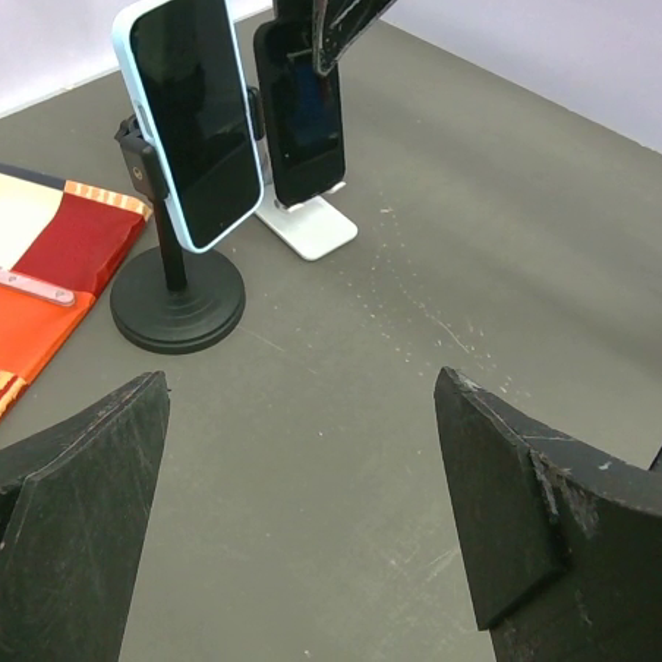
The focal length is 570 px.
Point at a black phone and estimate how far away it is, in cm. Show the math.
Pixel: (299, 98)
Opposite edges: (291, 19), (313, 196)
Span in the image = √((313 - 291)² + (196 - 19)²) = 178 px
True span ≈ 14.9 cm
Depth = focal length · true span / span in the image = 570 · 14.9 / 178 = 47.7 cm
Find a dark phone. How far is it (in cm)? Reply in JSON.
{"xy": [182, 40], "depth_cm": 30.0}
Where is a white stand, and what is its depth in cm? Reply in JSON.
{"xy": [312, 226], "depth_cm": 54.9}
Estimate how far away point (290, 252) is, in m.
0.53
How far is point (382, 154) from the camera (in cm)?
63.6
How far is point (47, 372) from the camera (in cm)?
43.9
